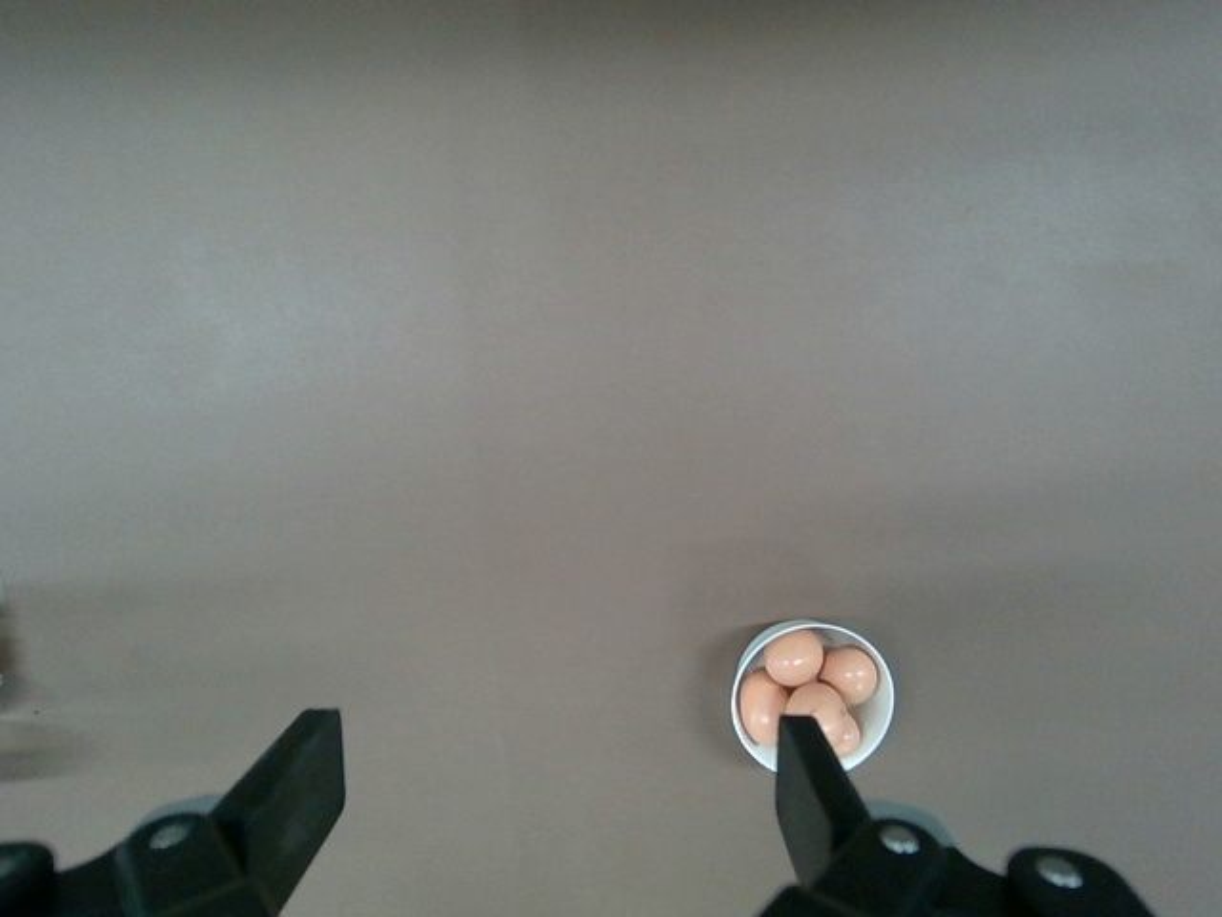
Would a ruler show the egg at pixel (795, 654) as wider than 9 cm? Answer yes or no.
No
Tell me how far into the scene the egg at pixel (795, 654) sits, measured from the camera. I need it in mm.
Looks like 519 mm.
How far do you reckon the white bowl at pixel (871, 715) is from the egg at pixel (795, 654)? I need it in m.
It's about 0.080 m.
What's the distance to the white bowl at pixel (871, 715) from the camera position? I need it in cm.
Depth: 53.5 cm.
